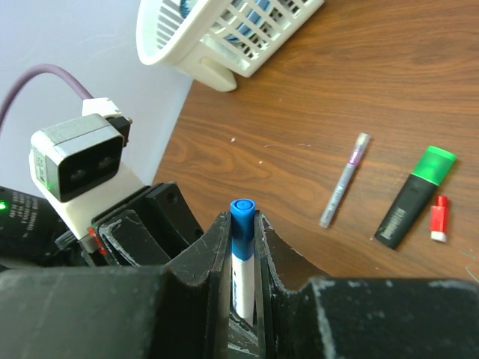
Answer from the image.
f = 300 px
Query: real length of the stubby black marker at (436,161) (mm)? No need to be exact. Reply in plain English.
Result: close to 103 millimetres
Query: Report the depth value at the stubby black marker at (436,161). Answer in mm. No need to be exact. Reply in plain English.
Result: The camera is 272 millimetres from the stubby black marker at (436,161).
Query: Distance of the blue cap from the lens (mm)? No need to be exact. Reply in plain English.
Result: 139 millimetres, roughly.
